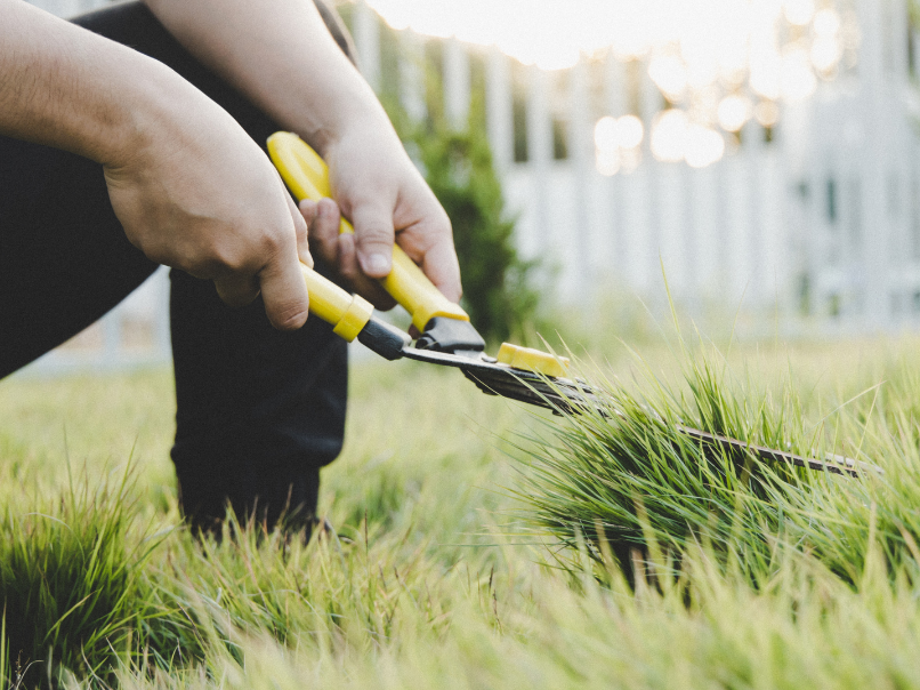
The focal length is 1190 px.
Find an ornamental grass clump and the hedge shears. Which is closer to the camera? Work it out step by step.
Ornamental grass clump: at (663, 475), depth ≈ 71.2 cm
Hedge shears: at (459, 329), depth ≈ 86.2 cm
Comparison: 71.2 < 86.2
Closer to the camera: ornamental grass clump
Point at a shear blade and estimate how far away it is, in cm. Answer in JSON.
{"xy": [591, 401], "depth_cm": 74.4}
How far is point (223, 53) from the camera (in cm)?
90.3
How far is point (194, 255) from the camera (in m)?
0.726
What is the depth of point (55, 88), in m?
0.681
